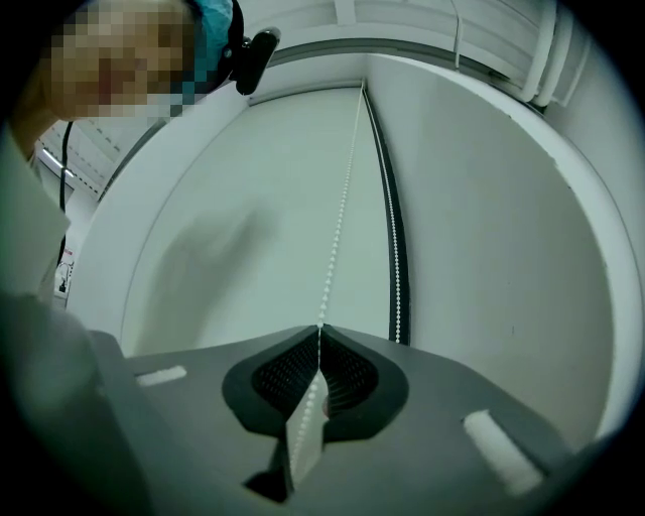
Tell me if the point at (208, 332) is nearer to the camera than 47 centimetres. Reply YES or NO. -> YES
